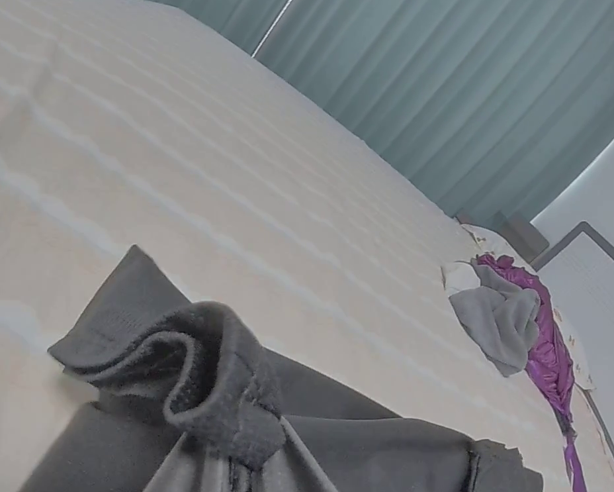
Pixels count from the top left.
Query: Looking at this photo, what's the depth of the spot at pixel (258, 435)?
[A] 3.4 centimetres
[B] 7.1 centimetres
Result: [B] 7.1 centimetres
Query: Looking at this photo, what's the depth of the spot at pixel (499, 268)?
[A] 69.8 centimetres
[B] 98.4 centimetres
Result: [A] 69.8 centimetres
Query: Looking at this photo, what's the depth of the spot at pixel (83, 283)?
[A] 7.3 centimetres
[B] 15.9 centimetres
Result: [B] 15.9 centimetres
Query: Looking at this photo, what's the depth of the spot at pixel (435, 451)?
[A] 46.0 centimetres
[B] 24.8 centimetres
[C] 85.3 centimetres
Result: [B] 24.8 centimetres
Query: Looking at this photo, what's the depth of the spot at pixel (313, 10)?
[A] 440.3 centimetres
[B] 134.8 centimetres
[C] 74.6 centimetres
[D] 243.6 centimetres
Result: [B] 134.8 centimetres
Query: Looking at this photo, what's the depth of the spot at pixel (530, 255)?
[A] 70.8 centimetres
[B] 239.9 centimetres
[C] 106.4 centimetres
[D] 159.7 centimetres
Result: [D] 159.7 centimetres
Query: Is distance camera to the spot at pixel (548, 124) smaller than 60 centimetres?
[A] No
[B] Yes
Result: [A] No
